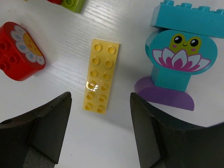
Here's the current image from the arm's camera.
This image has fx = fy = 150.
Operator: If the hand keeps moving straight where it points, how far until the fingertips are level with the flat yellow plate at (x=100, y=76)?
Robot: 3.7 centimetres
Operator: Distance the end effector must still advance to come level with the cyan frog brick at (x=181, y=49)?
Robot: 2.9 centimetres
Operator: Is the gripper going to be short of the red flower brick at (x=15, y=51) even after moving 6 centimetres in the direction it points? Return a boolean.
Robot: false
